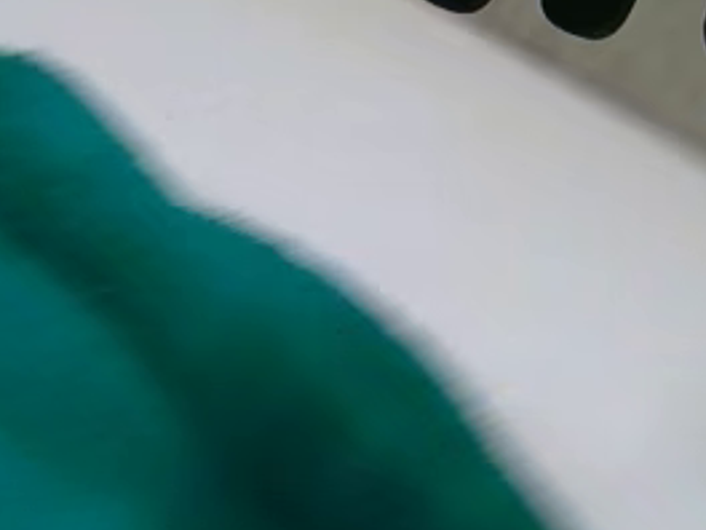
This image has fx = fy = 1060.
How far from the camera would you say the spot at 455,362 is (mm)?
412 mm.
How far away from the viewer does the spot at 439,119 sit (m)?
0.594 m.
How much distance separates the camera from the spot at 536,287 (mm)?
479 mm.
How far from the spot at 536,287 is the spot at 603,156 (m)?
0.191 m.
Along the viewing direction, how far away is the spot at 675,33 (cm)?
70.9 cm.
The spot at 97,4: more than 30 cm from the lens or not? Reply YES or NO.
YES.
